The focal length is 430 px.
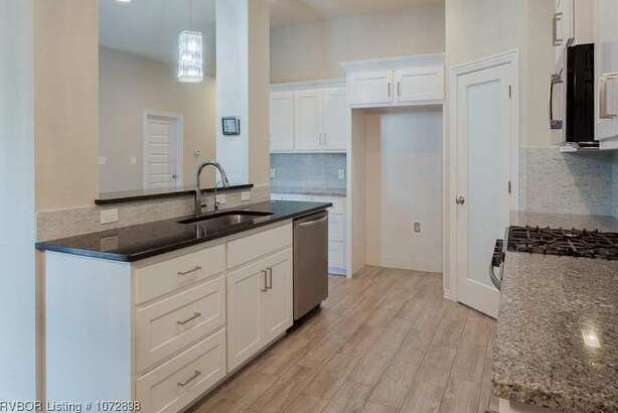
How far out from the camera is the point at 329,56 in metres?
5.43

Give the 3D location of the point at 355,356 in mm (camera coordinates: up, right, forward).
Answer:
(-993, 311, 2889)

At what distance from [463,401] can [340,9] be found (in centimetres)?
430

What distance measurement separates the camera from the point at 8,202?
2.05m

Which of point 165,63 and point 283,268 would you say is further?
point 165,63

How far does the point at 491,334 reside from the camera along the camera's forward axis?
319cm

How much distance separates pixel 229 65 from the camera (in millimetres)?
3661

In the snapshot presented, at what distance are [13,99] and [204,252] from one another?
113 cm

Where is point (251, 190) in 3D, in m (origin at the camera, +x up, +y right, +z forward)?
(0.13, -0.49, 3.70)

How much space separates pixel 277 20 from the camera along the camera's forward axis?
5.40 m

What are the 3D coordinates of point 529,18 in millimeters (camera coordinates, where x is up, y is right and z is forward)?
(1365, 1606, 3149)

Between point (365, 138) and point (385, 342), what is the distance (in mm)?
2827

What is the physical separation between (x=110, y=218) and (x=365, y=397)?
1.70 metres

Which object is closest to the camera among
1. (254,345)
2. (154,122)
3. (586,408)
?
(586,408)

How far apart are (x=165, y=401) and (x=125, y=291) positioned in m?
0.58

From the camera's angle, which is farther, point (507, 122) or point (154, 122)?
point (154, 122)

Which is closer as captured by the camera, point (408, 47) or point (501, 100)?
point (501, 100)

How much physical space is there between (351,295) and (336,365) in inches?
58.8

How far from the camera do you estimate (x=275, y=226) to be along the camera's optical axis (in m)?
2.92

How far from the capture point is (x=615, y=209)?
2.83m

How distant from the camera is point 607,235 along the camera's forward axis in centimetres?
206

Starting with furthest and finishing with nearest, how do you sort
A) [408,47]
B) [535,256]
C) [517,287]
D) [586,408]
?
[408,47], [535,256], [517,287], [586,408]

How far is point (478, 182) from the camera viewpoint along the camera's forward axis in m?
3.68
